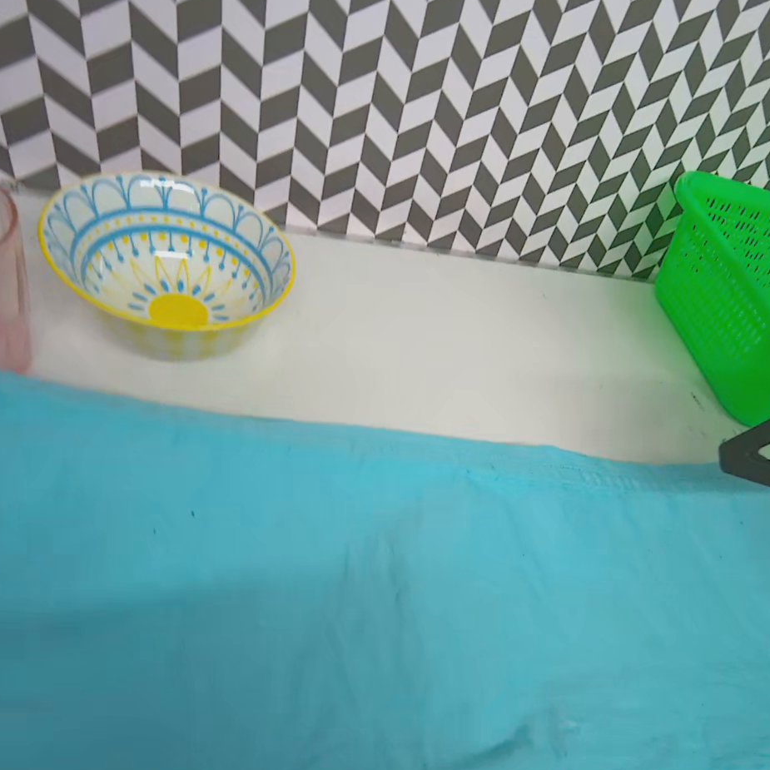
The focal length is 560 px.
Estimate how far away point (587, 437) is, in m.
0.431
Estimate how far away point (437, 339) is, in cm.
44.7
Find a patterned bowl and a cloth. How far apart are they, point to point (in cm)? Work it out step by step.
Patterned bowl: at (180, 262), depth ≈ 37.1 cm
Cloth: at (474, 664), depth ≈ 28.5 cm
Difference in the image plane ≈ 29.0 cm
Depth difference = 37.1 − 28.5 = 8.6 cm
Straight-line distance = √(difference in the image plane² + depth difference²) = √(29.0² + 8.6²) = 30.2 cm
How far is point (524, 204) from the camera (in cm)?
52.5
